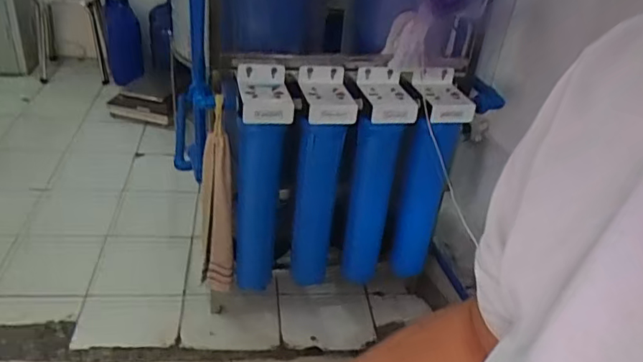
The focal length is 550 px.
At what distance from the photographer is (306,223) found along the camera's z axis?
165.5cm

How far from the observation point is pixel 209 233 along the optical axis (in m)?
1.500

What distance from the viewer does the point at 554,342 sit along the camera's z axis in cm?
19.2

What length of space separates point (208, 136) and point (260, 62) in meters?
0.220

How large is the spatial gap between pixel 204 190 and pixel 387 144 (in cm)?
48.8

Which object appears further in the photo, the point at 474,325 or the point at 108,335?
the point at 108,335

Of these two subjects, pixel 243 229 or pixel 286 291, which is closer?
pixel 243 229

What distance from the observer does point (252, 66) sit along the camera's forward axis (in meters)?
1.336

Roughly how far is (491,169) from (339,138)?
2.411ft

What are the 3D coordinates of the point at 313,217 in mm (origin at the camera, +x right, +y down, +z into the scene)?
(-25, 110, 1643)

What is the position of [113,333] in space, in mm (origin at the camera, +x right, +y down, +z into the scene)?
(-616, 451, 1624)

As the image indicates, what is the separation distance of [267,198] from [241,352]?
478 millimetres

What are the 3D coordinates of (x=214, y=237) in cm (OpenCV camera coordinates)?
(-29.6, 15.5, 151.5)

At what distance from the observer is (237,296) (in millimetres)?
1792

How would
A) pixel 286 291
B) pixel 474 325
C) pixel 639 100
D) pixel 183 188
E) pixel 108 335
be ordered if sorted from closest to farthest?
pixel 639 100, pixel 474 325, pixel 108 335, pixel 286 291, pixel 183 188

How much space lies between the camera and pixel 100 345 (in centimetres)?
160.1

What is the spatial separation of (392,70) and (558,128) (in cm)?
123.1

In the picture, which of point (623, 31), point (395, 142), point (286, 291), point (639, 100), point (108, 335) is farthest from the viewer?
point (286, 291)

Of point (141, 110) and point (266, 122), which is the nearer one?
point (266, 122)

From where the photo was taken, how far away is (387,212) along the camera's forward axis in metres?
1.646

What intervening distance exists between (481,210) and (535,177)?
165.2 cm

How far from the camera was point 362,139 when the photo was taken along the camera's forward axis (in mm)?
1384

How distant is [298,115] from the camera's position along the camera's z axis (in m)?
1.283
